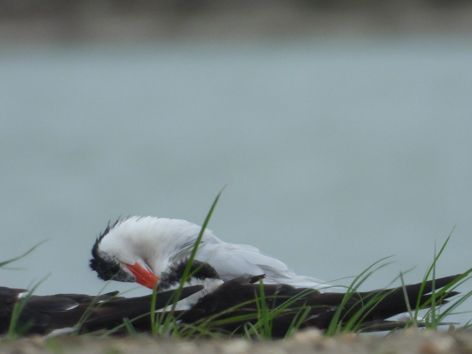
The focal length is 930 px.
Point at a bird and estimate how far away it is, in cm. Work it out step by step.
Pixel: (295, 302)
Endpoints: (163, 288), (458, 293)
Apparent size = √((458 - 163)² + (293 - 288)²) = 295 px
Physical size ≈ 36.7 cm
Depth = focal length · physical size / apparent size = 930 · 36.7 / 295 = 115.7 cm
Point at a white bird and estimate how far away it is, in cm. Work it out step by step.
Pixel: (174, 246)
Endpoints: (95, 242), (329, 284)
Apparent size = √((329 - 95)² + (284 - 242)²) = 238 px
Physical size ≈ 39.1 cm
Depth = focal length · physical size / apparent size = 930 · 39.1 / 238 = 152.8 cm
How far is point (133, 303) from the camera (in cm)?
113.2
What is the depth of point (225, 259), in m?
1.369
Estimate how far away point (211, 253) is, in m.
1.388
